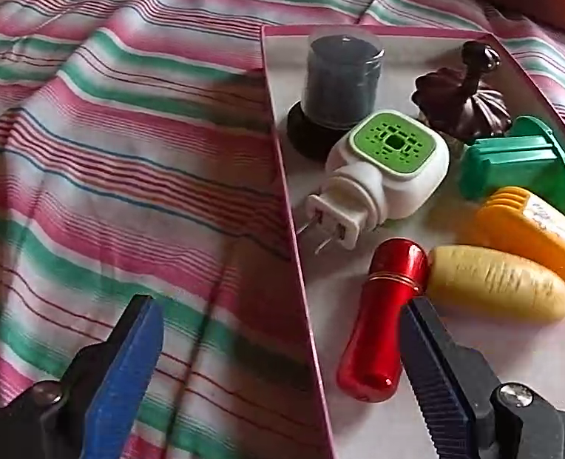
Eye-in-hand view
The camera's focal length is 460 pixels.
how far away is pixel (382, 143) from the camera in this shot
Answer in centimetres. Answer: 21.0
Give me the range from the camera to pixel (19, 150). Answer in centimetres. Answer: 24.5
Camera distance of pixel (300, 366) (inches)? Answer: 7.4
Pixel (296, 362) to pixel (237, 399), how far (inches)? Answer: 1.2
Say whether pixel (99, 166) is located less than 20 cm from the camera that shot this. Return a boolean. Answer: false
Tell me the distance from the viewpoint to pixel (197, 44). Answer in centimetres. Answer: 33.3
